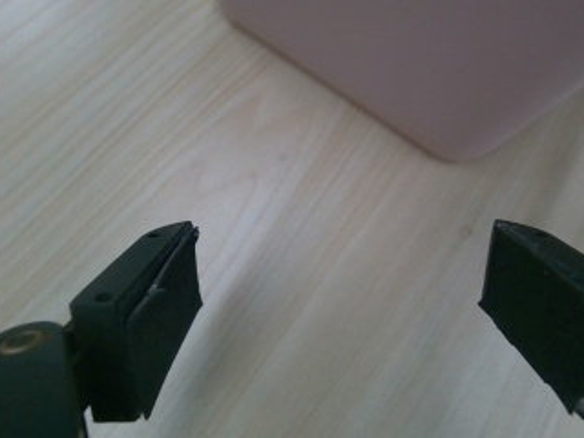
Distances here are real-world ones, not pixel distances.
> Between pixel (196, 177) and pixel (2, 20), what's the distance? No need to be exact. Tell me briefly.
Straight-line distance, pixel (196, 177) to pixel (2, 20): 111 mm.
> Is pixel (513, 385) nearer to the point the photo was taken from than pixel (239, 46)? Answer yes or no.
Yes.
> How far from the camera would you say pixel (196, 177) is? No need to be exact. Answer in a sentence.
The range from the camera to pixel (196, 177) is 162 mm.
